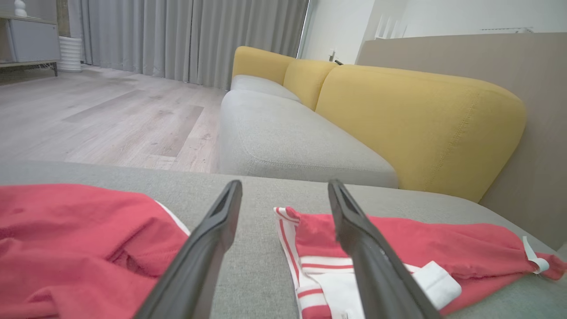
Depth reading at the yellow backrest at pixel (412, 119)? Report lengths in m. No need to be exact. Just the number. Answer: 0.8
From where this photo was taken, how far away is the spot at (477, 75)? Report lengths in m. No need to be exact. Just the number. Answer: 0.9
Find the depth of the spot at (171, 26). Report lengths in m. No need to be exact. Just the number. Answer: 2.9
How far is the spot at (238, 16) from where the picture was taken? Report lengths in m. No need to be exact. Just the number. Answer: 3.0
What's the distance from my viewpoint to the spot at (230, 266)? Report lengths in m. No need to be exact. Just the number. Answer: 0.2
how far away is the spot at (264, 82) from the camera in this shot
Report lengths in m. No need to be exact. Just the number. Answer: 2.2
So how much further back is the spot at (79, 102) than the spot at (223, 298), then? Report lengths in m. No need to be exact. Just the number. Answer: 1.4
